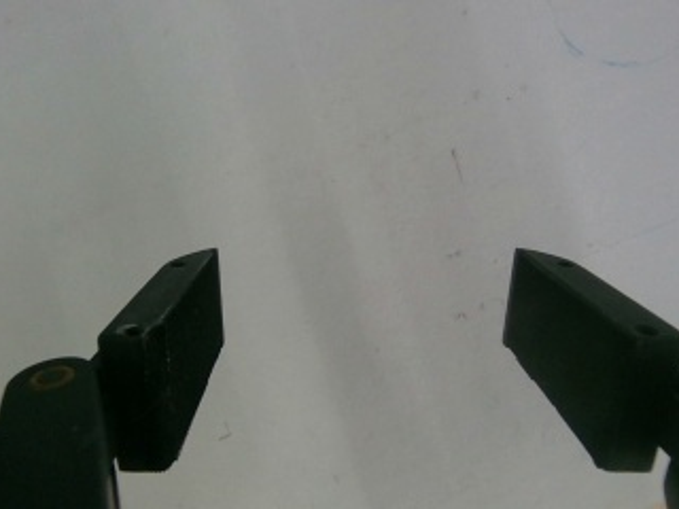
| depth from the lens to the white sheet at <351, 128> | 20.0cm |
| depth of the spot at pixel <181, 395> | 7.6cm |
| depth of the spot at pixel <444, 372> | 20.7cm |
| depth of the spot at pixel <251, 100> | 19.6cm |
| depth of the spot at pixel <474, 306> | 20.6cm |
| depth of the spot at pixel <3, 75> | 18.8cm |
